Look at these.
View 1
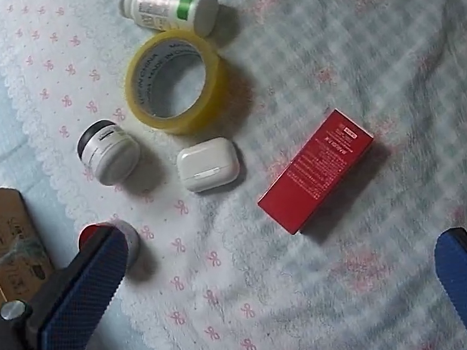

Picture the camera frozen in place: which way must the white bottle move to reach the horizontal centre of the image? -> right
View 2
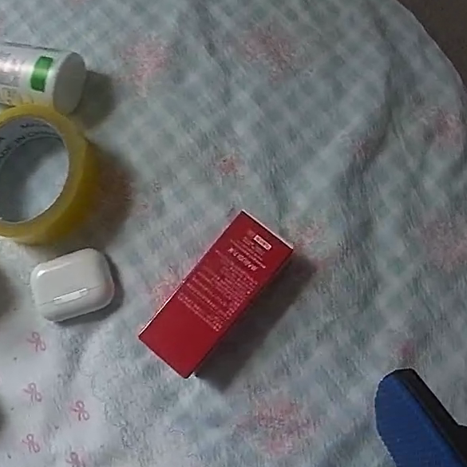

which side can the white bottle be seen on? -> left
